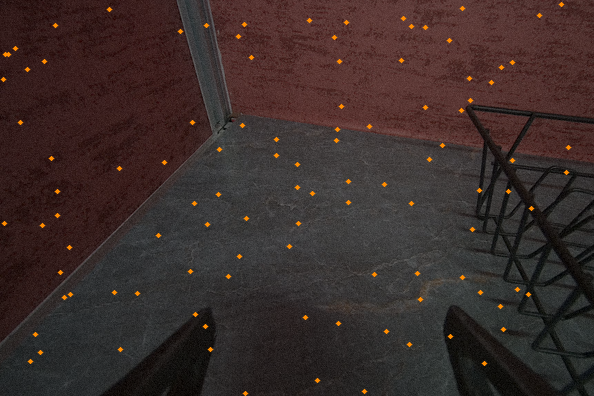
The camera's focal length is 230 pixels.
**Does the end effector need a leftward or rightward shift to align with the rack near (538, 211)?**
right

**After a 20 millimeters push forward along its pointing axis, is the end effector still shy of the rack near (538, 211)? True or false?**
True

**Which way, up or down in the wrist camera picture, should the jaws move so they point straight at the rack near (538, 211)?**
up

